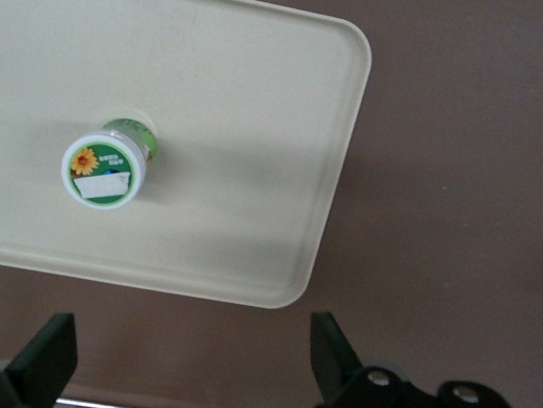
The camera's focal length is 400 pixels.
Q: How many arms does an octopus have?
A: An octopus has eight arms.
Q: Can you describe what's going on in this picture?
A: A pale, cream-colored tray with rounded corners sits on a plain brown surface, and a small container with a white lid and a green label is on it. Two black gripper fingers reach in from the bottom edge of the view.
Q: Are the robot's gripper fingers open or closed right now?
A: They are open.
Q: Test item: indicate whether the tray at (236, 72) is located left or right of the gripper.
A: For the tray at (236, 72), it's right.
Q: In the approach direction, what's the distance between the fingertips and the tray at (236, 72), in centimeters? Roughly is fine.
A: Around 20 centimetres to go.
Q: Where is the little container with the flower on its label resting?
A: It is on the pale tray.
